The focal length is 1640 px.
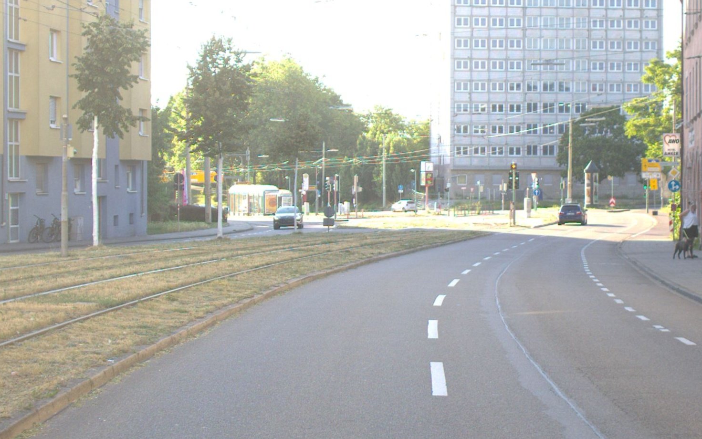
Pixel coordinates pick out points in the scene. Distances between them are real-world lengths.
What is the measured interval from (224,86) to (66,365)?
165ft

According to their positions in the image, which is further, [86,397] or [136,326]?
[136,326]

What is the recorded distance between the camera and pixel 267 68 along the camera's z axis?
6526cm

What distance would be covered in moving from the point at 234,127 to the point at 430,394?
5098 cm

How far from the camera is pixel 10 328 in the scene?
53.6ft

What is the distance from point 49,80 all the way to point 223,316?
48084 millimetres

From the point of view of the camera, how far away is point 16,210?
64177mm

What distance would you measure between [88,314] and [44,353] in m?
4.41

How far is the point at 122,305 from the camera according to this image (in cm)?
2058

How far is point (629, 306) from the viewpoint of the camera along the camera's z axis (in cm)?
2526

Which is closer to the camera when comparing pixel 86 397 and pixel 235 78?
pixel 86 397

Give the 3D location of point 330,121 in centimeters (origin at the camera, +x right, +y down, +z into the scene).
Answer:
(-101, -472, 7947)

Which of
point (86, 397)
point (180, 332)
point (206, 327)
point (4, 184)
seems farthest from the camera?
point (4, 184)

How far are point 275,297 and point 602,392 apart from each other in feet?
40.3

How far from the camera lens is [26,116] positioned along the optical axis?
65944 millimetres

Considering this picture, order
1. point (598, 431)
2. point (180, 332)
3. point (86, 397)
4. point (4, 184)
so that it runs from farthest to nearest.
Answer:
point (4, 184) → point (180, 332) → point (86, 397) → point (598, 431)

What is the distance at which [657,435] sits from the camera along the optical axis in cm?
1101

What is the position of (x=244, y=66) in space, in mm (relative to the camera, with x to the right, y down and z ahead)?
(-4262, -6109, 65510)

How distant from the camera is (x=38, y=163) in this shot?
66.8m

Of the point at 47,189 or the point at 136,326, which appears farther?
the point at 47,189

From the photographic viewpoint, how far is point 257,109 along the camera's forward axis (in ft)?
209

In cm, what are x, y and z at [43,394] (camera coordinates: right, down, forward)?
(-217, 123, 1151)

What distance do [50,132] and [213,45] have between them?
7.67 meters
